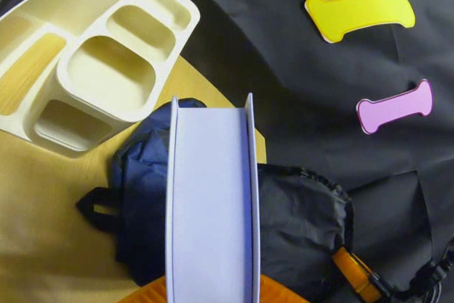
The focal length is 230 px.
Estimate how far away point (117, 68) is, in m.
0.192
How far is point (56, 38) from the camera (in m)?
0.231
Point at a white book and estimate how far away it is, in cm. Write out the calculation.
Location: (213, 212)
Edge pixels: (166, 246), (259, 246)
Size in the image = 259 − 166 = 93 px
Real size ≈ 4.0 cm
Depth = focal length × real size / size in the image = 230 × 4.0 / 93 = 9.9 cm
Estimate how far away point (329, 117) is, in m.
0.637
